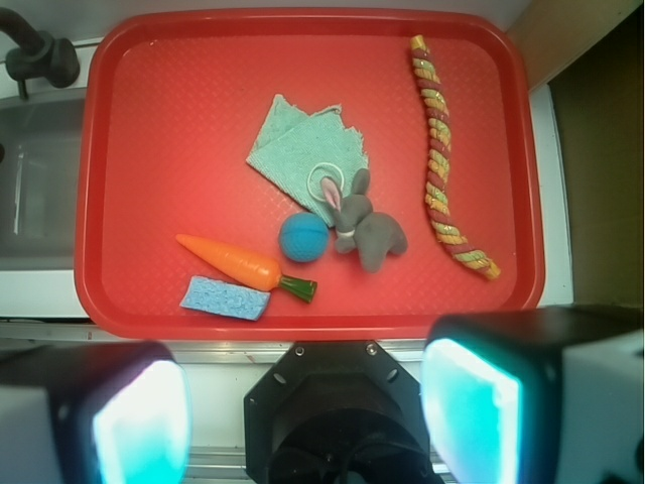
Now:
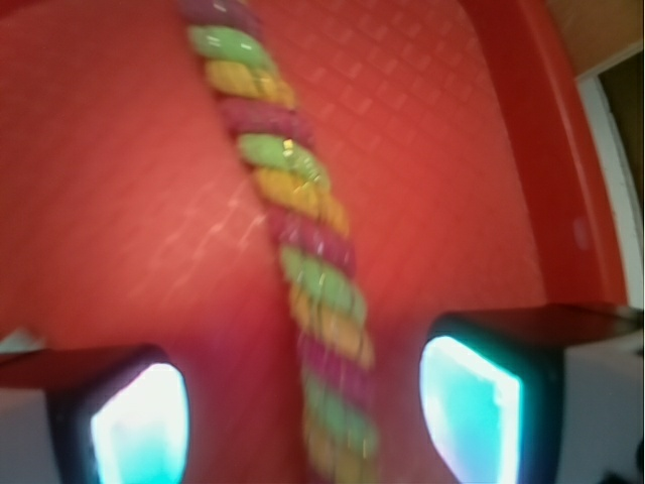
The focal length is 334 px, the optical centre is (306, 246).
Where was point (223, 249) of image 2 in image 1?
[411, 119]
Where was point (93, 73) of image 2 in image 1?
[380, 65]
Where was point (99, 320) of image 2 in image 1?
[376, 130]
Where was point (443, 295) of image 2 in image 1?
[473, 147]
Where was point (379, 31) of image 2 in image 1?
[465, 68]
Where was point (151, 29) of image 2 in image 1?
[398, 56]
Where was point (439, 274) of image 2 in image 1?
[472, 141]
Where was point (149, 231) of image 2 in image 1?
[392, 110]
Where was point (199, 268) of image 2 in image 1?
[404, 123]
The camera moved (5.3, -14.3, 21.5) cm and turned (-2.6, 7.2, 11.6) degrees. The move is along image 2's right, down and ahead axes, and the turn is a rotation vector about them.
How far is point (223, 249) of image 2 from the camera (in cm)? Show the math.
In image 1: (411, 119)
Lens distortion: small
Without the rotation = (411, 119) rotated by (2.6, -7.2, -11.6) degrees = (340, 91)
Disparity in y = 91 - 249 = -158 px
Pixels from centre = 91 - 246 = -155 px
Depth = (focal length · move down - pixels from centre · move ahead) / disparity = (334 · (-14.3) - (-155) · 21.5) / (-158) = (-4776.2 - (-3332.5)) / (-158) = -1443.7 / (-158) = 9.1 cm
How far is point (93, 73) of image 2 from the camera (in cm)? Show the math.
In image 1: (380, 65)
Lens distortion: too large to triangulate
Depth by eye ≈ 8.6 cm
